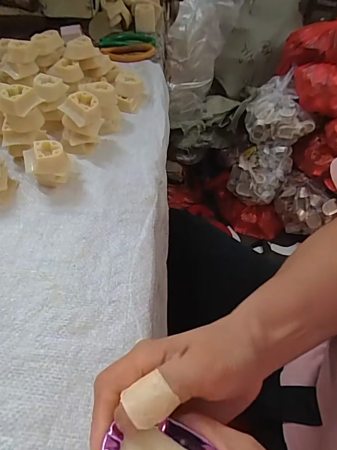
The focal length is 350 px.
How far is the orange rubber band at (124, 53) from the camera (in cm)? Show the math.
Opposite edges: (102, 53), (155, 47)
Real size ~ 9.2 cm
Apparent size = sqrt((155 - 102)**2 + (53 - 47)**2) = 53 px
Distance = focal length * real size / apparent size = 350 * 9.2 / 53 = 60.8 cm
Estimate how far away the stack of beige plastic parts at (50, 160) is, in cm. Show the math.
Opposite edges: (24, 163), (71, 163)
Real size ~ 5.1 cm
Apparent size = 71 - 24 = 47 px
Distance = focal length * real size / apparent size = 350 * 5.1 / 47 = 38.0 cm
